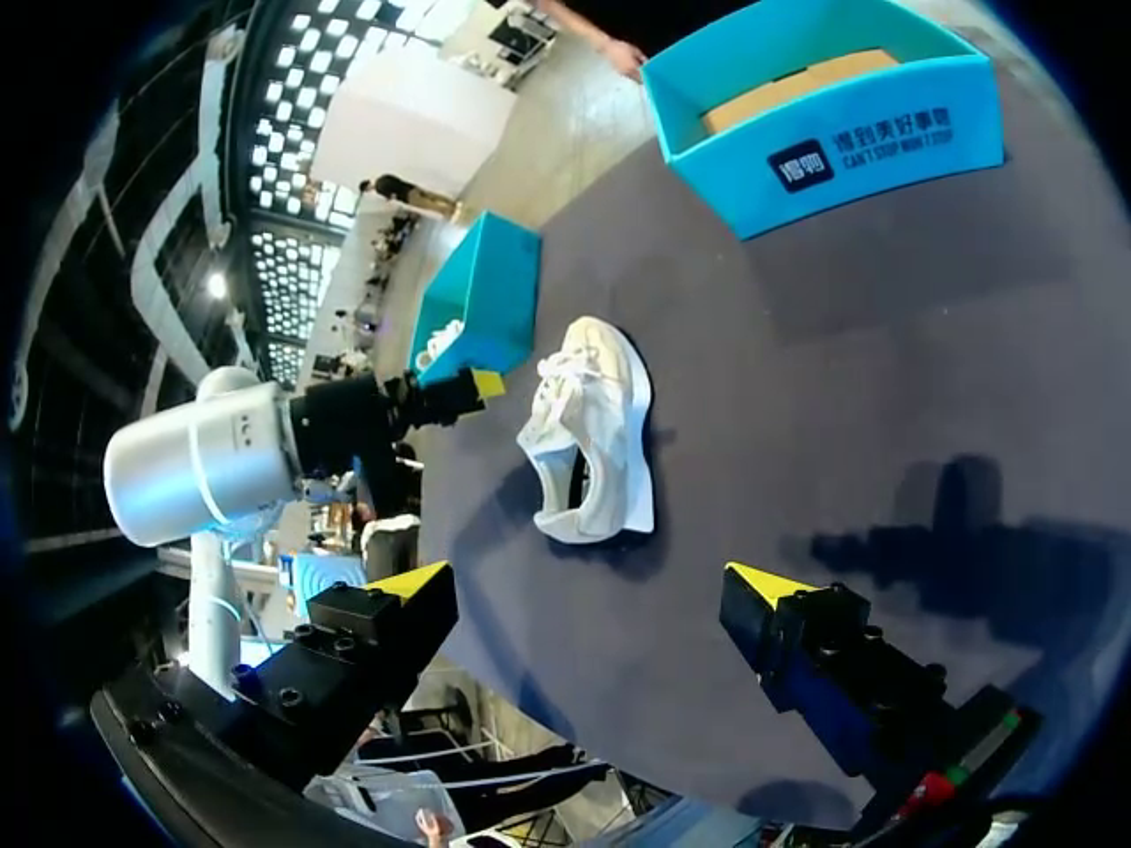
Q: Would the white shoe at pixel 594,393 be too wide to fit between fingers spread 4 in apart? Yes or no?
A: yes
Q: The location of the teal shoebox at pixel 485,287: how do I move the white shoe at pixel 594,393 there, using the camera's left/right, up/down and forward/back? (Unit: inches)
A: 7.5 in left, 8.5 in up and 8.1 in forward
